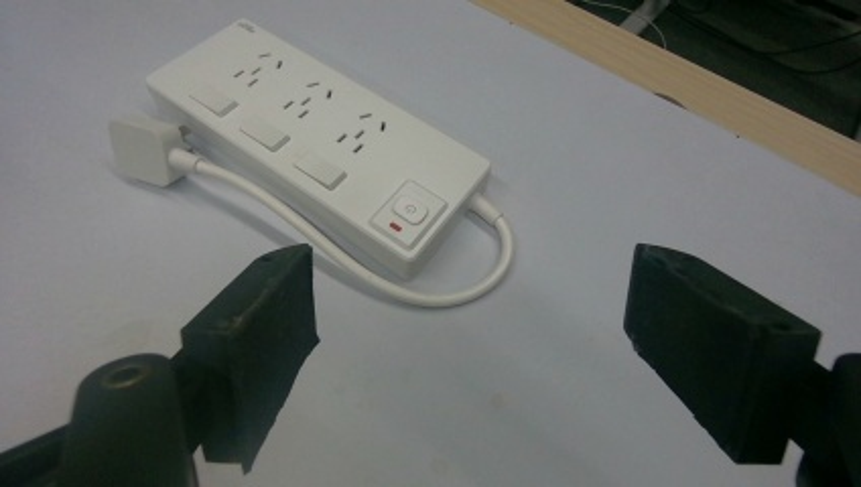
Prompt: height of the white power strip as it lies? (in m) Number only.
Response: 0.027

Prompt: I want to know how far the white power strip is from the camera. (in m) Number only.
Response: 0.254

